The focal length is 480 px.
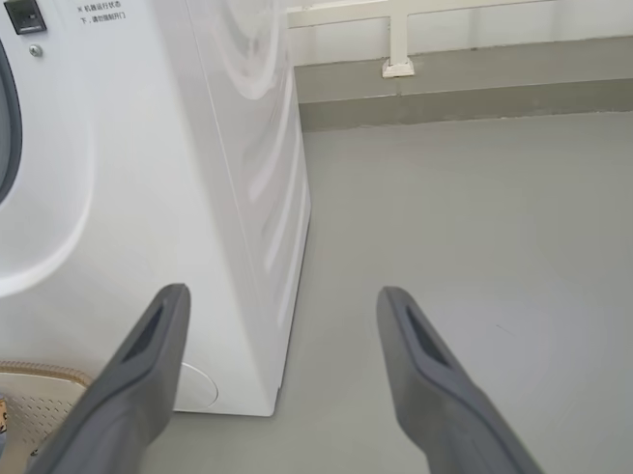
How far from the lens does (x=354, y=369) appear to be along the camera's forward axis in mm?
603

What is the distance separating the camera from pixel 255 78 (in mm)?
476

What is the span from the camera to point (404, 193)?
906 millimetres

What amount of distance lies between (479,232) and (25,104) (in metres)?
0.669

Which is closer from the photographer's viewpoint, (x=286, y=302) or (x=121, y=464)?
(x=121, y=464)

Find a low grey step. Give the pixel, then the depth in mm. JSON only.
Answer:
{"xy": [568, 86], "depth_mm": 1052}

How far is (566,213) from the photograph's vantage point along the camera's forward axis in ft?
2.660

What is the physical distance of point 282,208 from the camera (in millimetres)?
604

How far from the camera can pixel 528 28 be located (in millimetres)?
1238

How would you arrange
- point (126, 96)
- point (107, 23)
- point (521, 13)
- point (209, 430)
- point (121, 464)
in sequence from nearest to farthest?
point (121, 464) < point (107, 23) < point (126, 96) < point (209, 430) < point (521, 13)

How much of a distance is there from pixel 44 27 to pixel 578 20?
1.286 metres

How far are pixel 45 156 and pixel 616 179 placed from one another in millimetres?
896

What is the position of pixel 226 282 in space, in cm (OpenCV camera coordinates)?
(-7.9, 3.9, 39.6)

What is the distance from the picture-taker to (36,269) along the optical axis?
0.417m

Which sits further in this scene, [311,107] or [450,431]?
[311,107]

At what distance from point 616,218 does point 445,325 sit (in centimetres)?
36.2

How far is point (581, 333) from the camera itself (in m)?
0.619

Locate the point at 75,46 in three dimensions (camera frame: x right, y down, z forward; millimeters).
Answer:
(-149, -118, 282)
